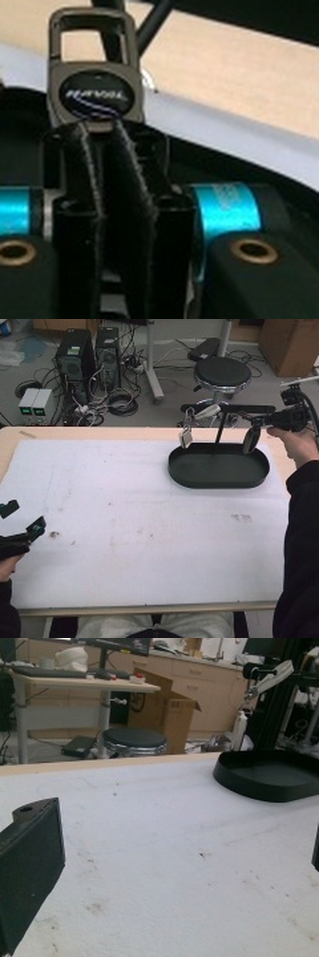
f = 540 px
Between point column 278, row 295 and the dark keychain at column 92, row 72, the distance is 10 centimeters.
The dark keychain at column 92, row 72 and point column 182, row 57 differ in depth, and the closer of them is the dark keychain at column 92, row 72.
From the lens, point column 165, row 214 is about 8 centimeters away.
